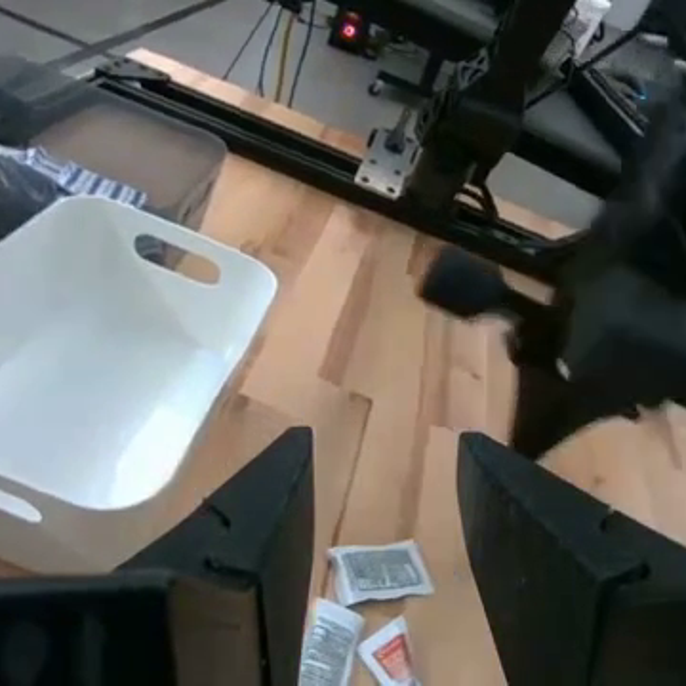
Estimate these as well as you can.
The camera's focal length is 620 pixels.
Would the right arm have the shorter reach to the white bin seen at (33, 387), if arms stood at the photo's left and right edges?
=> No
A snug case is made for the white bin seen at (33, 387) and another for the white packet seen at (380, 570). Which case should the gripper reach for to store the white packet seen at (380, 570), the smaller box or the bigger box?
=> The smaller box
If the arm reached for the image centre instead of the white bin seen at (33, 387), which way would it be off from the white bin seen at (33, 387), left or right?
=> Right
Compared with the white bin seen at (33, 387), is the white packet seen at (380, 570) the object that calls for a narrower grip from the robot hand?
=> Yes
